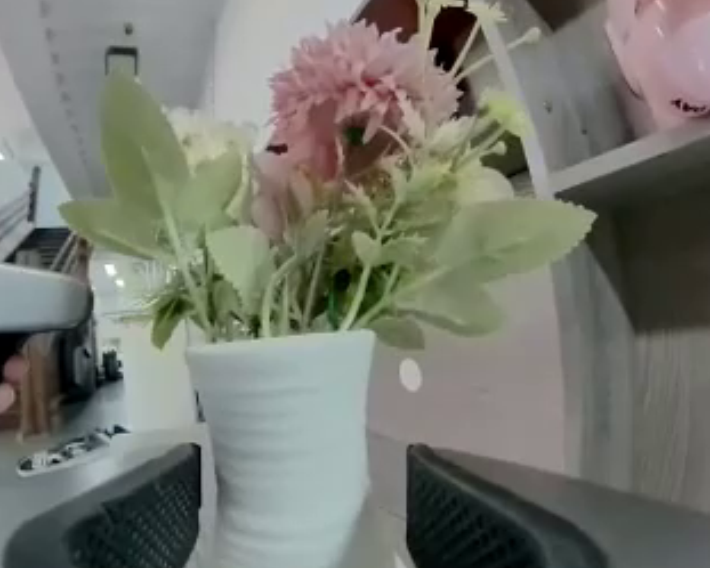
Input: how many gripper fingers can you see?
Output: two
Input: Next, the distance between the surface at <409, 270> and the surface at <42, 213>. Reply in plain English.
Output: Straight-line distance, the surface at <409, 270> to the surface at <42, 213>: 5.345 m.
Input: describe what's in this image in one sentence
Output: A white ribbed vase holding a pink flower, pale blooms and green leaves sits between two black textured gripper fingers, with shelving on the right.
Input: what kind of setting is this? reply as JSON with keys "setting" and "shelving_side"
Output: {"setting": "indoors", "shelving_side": "right"}
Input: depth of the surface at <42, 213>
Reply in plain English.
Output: Along the camera's viewing axis, the surface at <42, 213> is 3.385 m out.
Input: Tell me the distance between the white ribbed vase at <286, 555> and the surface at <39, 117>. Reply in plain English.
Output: Taking depth into account, the white ribbed vase at <286, 555> and the surface at <39, 117> are 3.404 m apart.
